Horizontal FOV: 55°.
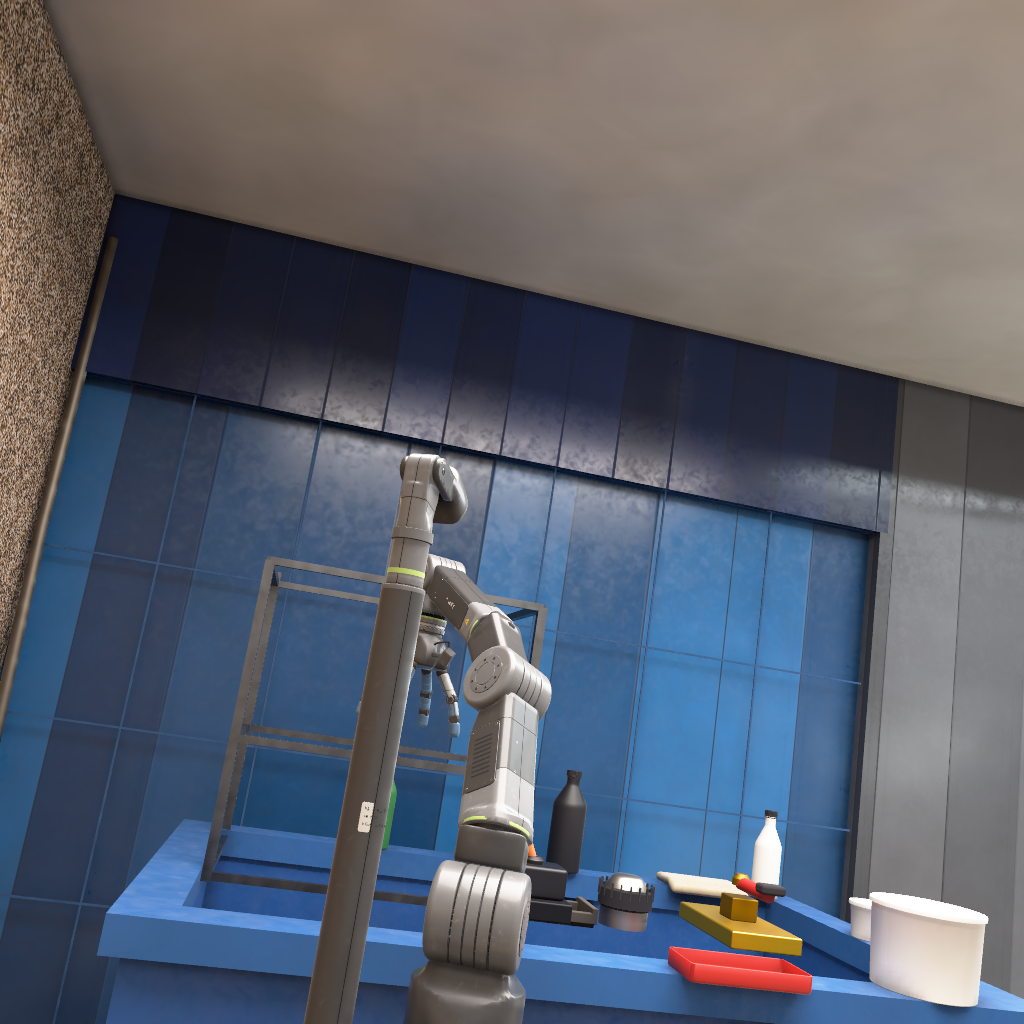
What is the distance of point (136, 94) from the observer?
2592mm

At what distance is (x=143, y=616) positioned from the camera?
304.3 centimetres

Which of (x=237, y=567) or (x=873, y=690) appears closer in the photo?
(x=237, y=567)

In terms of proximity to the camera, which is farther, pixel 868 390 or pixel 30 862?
pixel 868 390

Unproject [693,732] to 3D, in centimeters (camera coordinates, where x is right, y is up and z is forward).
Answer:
(62.1, -75.5, 335.5)

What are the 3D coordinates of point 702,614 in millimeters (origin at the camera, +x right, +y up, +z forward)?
(667, -359, 3434)

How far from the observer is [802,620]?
138.23 inches

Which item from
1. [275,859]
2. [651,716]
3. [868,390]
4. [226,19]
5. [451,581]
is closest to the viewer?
[451,581]

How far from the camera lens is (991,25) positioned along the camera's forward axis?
75.29 inches

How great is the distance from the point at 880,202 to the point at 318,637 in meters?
2.08

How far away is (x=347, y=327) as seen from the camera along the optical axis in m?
3.25

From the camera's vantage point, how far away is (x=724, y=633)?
3.44m

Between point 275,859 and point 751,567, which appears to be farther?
point 751,567

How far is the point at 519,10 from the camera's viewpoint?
2.07m

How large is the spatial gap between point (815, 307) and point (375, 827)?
8.578ft

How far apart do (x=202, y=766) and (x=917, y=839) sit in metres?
2.40

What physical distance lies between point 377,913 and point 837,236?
220.2 centimetres

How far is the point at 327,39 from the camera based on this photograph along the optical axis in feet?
7.40

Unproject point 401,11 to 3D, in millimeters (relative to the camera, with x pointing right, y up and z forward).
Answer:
(-240, 1085, 2126)

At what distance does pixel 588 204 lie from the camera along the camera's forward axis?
9.162 feet

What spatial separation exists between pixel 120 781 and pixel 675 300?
7.666 feet

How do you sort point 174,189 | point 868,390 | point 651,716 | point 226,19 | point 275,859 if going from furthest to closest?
point 868,390
point 651,716
point 174,189
point 275,859
point 226,19

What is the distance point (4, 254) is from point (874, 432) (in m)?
2.86
